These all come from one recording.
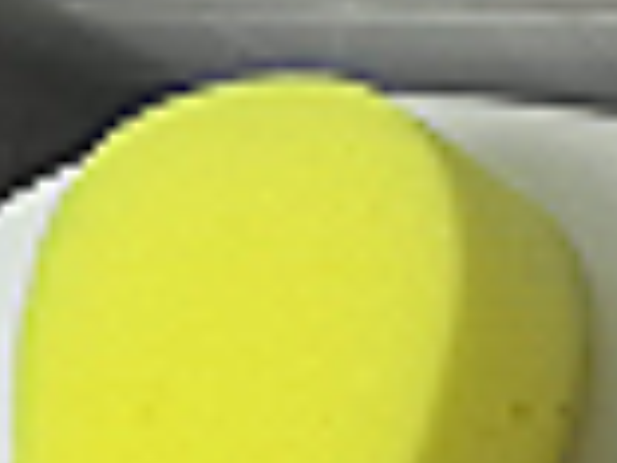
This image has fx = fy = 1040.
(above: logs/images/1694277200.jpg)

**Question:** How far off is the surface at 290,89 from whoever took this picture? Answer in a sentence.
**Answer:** I'd estimate 22.4 cm.

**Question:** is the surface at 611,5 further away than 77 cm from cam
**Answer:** nope

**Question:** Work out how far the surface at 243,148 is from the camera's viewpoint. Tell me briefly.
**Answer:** Somewhere near 22.5 cm.

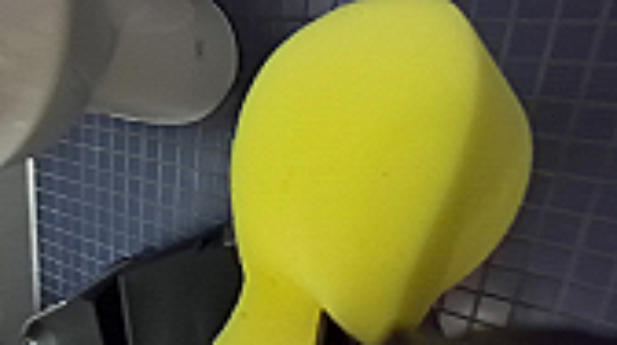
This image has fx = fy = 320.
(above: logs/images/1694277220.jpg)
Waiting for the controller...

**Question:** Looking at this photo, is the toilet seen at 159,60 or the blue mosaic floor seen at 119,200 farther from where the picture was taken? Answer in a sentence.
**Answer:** I'd go with the blue mosaic floor.

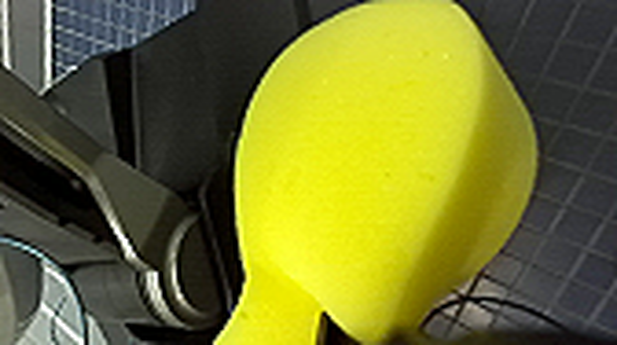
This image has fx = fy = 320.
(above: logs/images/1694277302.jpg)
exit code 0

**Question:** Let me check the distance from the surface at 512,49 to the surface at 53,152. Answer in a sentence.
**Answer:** They're about 57.2 cm apart.

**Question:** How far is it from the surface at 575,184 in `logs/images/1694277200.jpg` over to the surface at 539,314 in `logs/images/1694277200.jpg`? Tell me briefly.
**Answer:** Close to 4.8 cm.

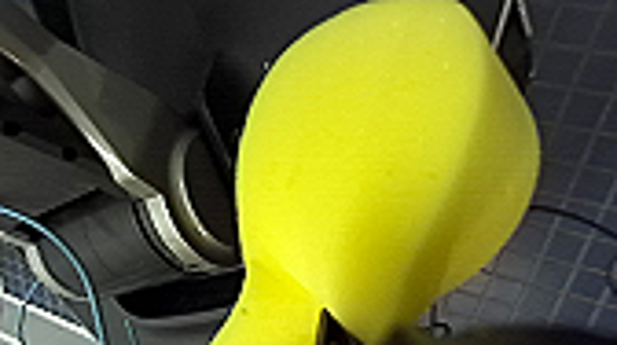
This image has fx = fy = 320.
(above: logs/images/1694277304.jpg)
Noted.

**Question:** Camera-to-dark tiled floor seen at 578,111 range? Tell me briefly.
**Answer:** About 46.3 cm from the camera.

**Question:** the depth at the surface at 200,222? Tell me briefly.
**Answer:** Somewhere near 22.4 cm.

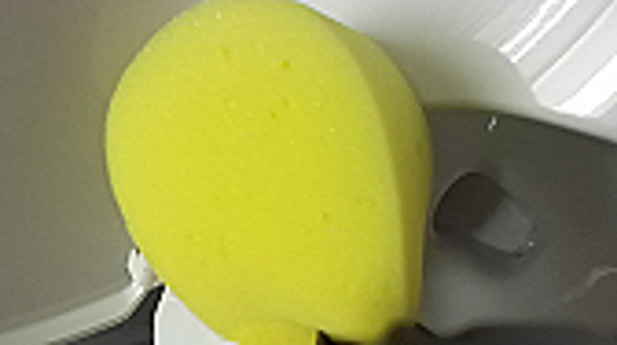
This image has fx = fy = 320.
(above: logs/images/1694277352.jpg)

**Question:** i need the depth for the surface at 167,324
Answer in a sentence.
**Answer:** It's roughly 24.6 cm from the lens.

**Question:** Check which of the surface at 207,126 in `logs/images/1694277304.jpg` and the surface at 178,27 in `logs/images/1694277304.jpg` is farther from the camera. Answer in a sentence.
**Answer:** That would be the surface at 178,27 in `logs/images/1694277304.jpg`.

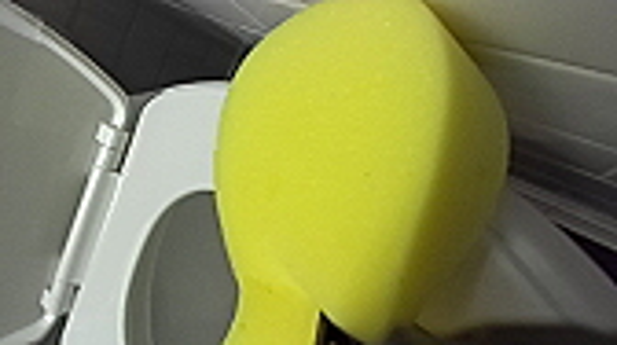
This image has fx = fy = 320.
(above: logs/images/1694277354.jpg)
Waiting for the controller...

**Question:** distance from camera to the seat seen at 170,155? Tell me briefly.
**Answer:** Close to 29.8 cm.

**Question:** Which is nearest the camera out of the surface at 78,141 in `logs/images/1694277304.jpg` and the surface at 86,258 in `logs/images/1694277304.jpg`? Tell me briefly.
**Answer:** The surface at 78,141 in `logs/images/1694277304.jpg`, I think.

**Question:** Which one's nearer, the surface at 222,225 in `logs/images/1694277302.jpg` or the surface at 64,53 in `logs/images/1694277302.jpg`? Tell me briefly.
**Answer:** Looks like the surface at 222,225 in `logs/images/1694277302.jpg`.

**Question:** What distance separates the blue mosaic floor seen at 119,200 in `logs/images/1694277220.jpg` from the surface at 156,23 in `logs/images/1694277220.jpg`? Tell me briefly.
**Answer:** Looks like 53.1 cm.

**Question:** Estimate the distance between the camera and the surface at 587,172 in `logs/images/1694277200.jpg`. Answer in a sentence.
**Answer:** I'd say 25.1 cm.

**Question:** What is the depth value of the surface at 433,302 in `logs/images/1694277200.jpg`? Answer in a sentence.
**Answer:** I'd estimate 19.3 cm.

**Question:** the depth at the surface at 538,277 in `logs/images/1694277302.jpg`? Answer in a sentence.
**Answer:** That's 51.1 cm.

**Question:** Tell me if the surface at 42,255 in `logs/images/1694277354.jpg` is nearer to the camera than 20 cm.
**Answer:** nope

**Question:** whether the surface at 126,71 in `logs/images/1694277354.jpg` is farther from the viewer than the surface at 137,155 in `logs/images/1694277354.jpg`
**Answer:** yep

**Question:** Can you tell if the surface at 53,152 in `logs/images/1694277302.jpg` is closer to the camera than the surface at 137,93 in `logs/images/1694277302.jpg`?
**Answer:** yep

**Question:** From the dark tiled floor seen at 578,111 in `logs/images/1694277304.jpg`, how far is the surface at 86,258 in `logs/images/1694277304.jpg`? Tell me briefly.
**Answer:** Somewhere around 63.1 cm.

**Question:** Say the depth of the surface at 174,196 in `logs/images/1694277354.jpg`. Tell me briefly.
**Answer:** Roughly 29.5 cm.

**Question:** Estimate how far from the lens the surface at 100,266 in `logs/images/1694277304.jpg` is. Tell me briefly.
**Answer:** Close to 24.9 cm.

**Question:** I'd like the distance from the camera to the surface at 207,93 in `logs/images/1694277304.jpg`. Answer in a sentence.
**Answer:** The camera is 25.3 cm from the surface at 207,93 in `logs/images/1694277304.jpg`.

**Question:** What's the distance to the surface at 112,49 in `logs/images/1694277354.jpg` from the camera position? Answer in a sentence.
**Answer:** It's about 52.4 cm away.

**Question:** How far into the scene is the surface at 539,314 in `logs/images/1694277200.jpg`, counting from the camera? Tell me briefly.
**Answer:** About 21.5 cm from the camera.

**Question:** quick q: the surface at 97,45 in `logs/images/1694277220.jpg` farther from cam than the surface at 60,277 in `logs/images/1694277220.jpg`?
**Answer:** nope

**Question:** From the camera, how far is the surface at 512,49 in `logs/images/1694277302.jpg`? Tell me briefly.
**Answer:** Depth: 46.2 cm.

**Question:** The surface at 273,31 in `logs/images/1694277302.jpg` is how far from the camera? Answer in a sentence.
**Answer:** Its depth is about 34.0 cm.

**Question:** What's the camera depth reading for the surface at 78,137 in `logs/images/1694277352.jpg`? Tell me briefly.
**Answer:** Approximately 19.3 cm.

